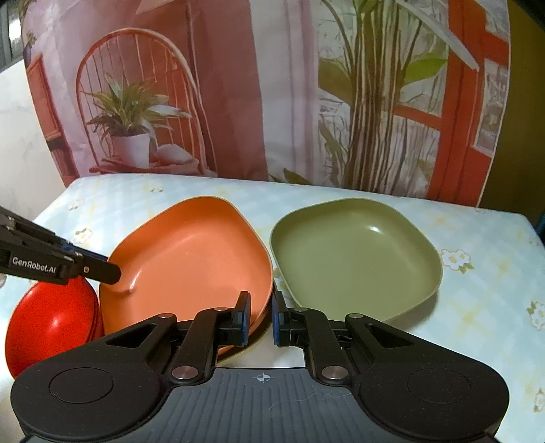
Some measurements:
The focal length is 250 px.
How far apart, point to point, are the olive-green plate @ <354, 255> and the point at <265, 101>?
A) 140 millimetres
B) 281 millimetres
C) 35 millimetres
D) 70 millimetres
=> B
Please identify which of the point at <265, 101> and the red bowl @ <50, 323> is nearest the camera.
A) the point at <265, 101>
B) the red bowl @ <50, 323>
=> B
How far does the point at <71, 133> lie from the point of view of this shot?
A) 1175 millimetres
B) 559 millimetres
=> B
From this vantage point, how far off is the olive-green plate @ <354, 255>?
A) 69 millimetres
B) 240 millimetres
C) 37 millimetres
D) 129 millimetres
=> B
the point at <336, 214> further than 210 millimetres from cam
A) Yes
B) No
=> A
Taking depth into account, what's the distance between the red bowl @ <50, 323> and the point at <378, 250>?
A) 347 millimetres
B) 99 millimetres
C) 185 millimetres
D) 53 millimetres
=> A
